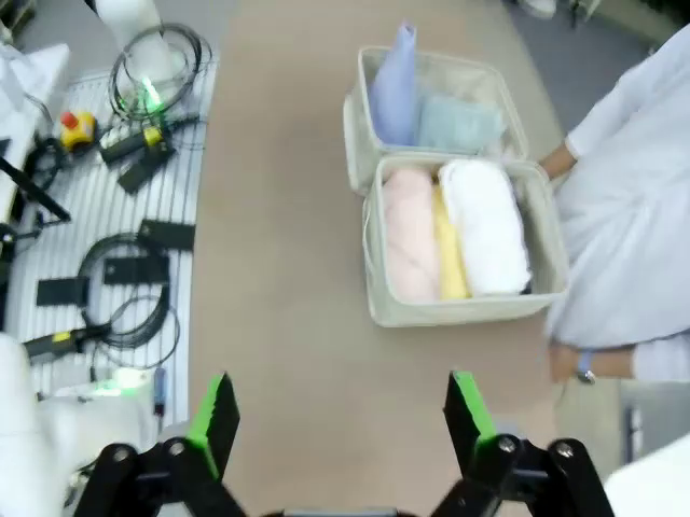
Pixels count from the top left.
I'm wondering how far the pink roll at <410, 231> is from point <414, 113>. Give it in centimetres. Reply in plain English.
Answer: 22.6 centimetres
how far is it point <155, 170> to point <93, 418>
Give it in centimetres. Reply in plain English.
Answer: Just about 55.2 centimetres.
Taking depth into account, what's the distance between point <221, 262> and point <332, 497>, in centimetres? Reply in plain English.
Answer: Close to 39.9 centimetres.
Give the 3D distance separating point <513, 35> and point <550, 276>. Give it in centimetres. Reply in plain English.
Answer: I'd say 244.5 centimetres.
How far is the pink roll at <410, 231> from where the picture was taken, in centimetres? Reply in plain English.
Answer: The depth is 54.3 centimetres.
Does the gap between the lens and point <155, 170> exceed 200 centimetres?
Answer: No
